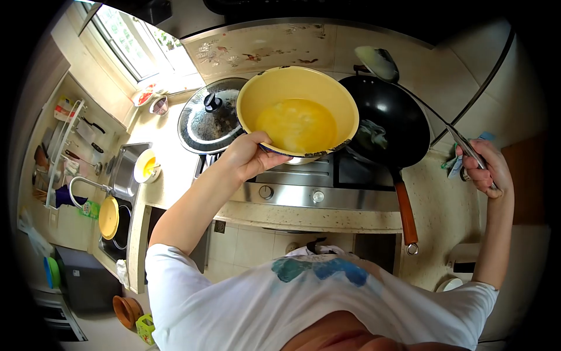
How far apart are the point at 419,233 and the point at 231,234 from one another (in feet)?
4.269

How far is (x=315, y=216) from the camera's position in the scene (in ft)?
1.791

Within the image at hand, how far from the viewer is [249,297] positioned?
204 millimetres

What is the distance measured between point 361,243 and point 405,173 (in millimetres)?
702

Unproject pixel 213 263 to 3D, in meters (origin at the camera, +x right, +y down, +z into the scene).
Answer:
(-0.585, 0.697, 1.329)

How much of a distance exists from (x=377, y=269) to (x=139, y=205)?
0.923 meters

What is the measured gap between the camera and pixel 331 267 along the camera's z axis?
30.4 centimetres

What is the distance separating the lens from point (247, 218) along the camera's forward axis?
1.859 ft

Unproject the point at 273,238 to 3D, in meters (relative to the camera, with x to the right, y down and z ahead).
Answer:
(-0.073, 0.437, 1.339)

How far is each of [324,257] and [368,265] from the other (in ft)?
0.336

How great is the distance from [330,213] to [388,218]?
0.204 meters

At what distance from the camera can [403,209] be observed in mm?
325

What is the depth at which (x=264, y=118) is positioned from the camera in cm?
43.1

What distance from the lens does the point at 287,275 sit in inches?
10.43

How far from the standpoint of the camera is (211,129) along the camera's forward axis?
48.3 cm

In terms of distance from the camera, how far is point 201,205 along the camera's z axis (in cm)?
25.8

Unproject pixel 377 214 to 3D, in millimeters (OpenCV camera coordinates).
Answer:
(307, 108, 521)
